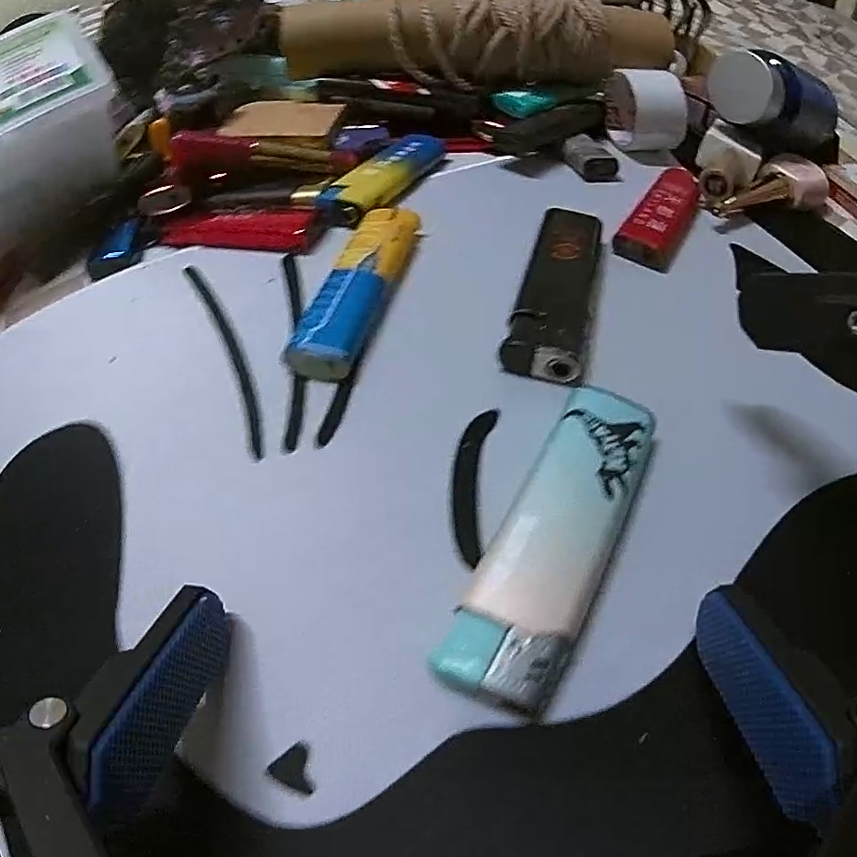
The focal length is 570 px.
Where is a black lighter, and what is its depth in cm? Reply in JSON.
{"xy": [551, 315], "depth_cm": 16.0}
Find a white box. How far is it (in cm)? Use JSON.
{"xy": [29, 95], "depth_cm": 14.7}
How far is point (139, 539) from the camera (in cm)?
12.3
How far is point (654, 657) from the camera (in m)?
0.111
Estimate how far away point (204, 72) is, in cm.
21.6
